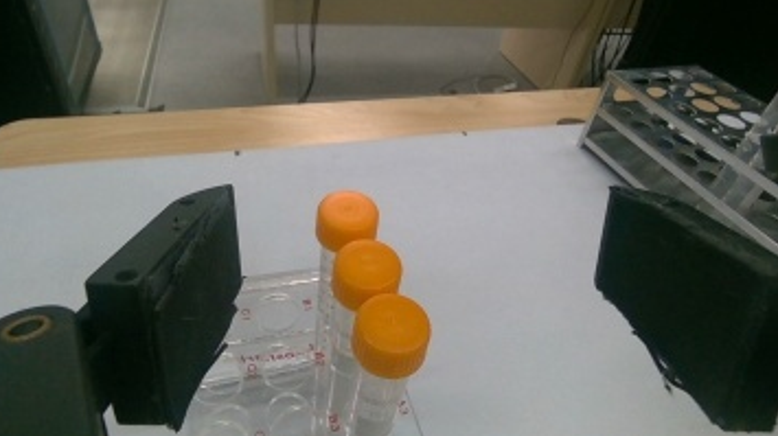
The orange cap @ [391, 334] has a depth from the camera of 12.4 centimeters.
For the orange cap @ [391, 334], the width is 1.9 centimeters.
